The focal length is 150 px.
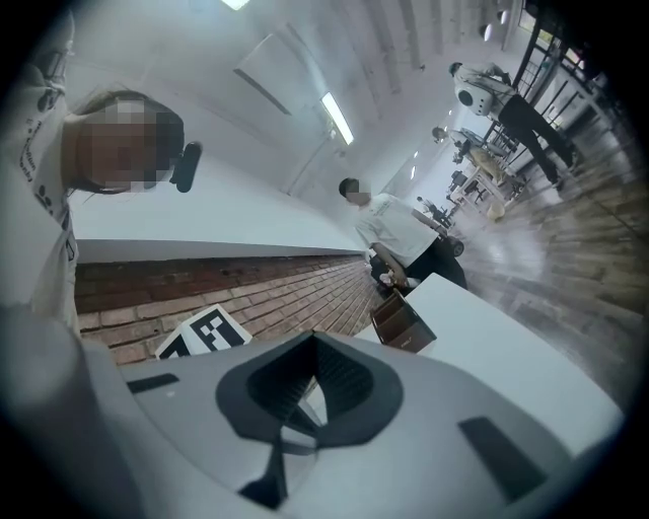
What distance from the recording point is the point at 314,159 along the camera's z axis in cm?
224.9

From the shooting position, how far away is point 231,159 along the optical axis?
154.4 cm

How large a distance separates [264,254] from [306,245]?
1.272ft

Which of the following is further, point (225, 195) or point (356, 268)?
point (356, 268)

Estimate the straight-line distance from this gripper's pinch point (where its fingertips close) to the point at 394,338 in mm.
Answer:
282

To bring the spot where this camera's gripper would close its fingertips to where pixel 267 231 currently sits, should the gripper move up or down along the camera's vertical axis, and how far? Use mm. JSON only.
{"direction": "up", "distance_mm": 226}

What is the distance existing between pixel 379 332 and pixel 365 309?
106.9 centimetres

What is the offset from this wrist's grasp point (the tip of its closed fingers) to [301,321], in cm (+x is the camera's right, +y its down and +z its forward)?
(-7.5, 26.1, 62.8)

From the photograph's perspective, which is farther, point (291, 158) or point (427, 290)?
point (291, 158)

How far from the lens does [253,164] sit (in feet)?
5.80

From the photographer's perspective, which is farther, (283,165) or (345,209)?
(345,209)

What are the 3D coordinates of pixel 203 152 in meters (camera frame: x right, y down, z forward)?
(-1.286, -1.203, 1.270)

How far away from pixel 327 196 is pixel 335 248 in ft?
7.09

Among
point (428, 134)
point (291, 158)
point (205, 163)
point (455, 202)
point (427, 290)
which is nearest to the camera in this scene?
point (427, 290)

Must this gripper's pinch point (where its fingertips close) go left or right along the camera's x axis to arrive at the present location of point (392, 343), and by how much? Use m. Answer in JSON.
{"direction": "right", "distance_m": 0.169}

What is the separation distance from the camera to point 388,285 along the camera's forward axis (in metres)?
1.11

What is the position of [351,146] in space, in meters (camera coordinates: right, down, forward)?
(0.679, -2.296, 2.664)

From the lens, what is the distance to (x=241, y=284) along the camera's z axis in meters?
0.67

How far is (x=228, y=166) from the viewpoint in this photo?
144.8cm

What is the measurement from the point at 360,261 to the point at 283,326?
2.26 m

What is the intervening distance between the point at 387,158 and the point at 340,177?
117.6 cm

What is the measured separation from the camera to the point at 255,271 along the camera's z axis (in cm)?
79.5

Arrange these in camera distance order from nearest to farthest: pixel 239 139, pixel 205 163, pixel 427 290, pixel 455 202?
pixel 427 290
pixel 205 163
pixel 239 139
pixel 455 202

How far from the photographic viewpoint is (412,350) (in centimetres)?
26.9

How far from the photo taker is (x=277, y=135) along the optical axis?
5.438ft

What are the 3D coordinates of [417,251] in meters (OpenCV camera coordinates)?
(0.683, -0.052, 0.946)

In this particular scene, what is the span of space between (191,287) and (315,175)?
9.077 feet
